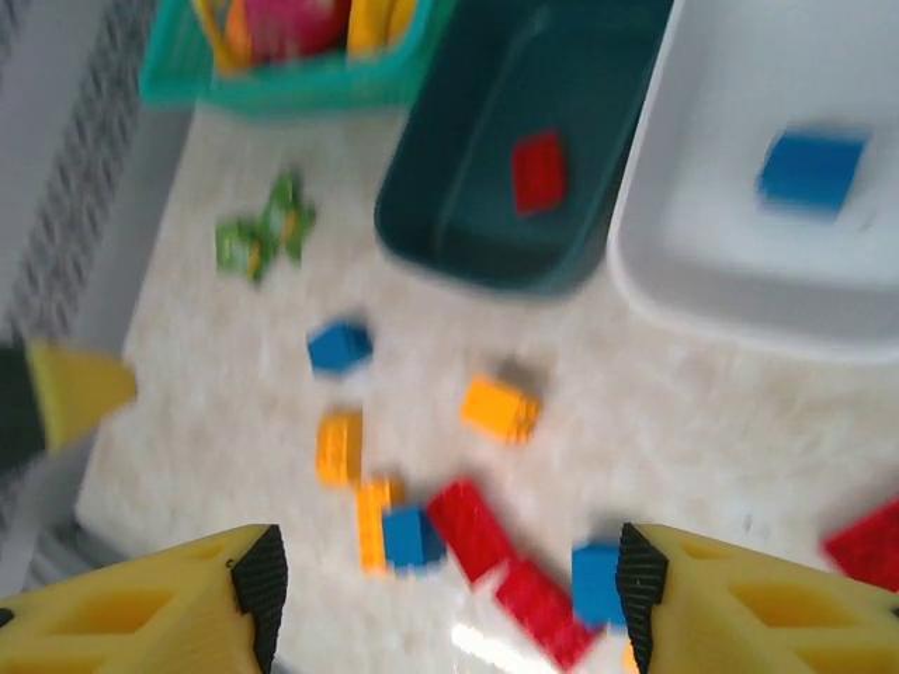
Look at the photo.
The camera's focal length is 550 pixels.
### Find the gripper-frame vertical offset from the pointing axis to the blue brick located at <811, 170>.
up: 2.9 centimetres

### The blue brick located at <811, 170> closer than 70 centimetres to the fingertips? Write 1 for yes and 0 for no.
1

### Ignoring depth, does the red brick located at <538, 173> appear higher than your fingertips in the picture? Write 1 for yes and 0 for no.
1

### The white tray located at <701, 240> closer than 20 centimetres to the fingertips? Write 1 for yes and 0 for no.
0

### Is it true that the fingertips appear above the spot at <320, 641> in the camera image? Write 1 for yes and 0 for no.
1

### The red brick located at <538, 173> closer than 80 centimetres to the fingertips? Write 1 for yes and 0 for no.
1

